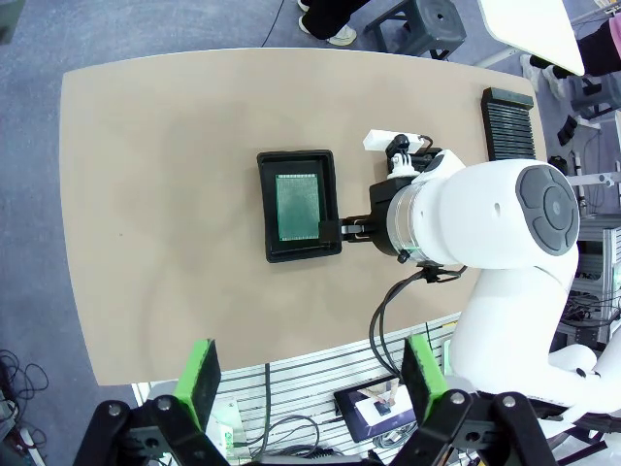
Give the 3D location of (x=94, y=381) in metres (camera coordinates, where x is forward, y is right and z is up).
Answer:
(1.284, -0.990, -0.659)

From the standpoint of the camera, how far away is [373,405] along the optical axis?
78.9 centimetres

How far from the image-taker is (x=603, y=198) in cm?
225.0

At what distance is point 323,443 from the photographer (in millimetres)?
823

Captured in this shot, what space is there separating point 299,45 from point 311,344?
4.637 ft

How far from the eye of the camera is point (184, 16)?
132.3 centimetres

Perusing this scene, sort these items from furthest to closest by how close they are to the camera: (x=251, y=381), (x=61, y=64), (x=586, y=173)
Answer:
(x=586, y=173) > (x=61, y=64) > (x=251, y=381)

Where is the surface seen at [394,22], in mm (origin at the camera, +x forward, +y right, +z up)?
(1630, 457, 1174)

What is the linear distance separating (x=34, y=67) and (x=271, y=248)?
154.9 centimetres

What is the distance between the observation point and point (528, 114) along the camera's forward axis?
78.6 centimetres

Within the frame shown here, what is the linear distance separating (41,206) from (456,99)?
5.234 ft

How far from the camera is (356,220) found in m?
0.43

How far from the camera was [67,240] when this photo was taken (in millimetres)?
513

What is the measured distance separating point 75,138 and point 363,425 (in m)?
0.86

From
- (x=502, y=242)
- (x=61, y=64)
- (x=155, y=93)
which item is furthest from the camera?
(x=61, y=64)

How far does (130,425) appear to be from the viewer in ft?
0.28

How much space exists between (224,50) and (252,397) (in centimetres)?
75.3

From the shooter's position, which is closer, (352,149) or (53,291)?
(352,149)

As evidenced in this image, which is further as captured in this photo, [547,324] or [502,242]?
[547,324]

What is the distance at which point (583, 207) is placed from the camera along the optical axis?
2.07m

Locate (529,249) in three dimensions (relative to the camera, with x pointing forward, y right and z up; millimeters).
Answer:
(214, 155, -9)

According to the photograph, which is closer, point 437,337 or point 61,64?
point 437,337

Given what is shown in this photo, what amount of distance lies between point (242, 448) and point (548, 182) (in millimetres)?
815
